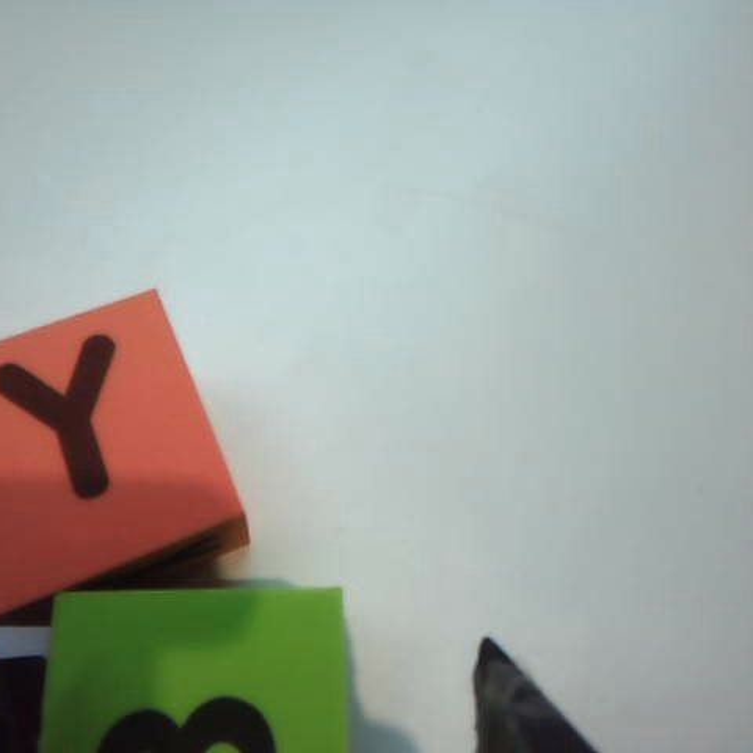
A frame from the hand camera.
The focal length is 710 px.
Which way in the image, up or down, should the robot move the lime green block near x=231, y=670 to put it at the orange block near x=77, y=466?
up
From the camera's view, to reach the orange block near x=77, y=466, which way must the lime green block near x=231, y=670 travel horizontally?
left
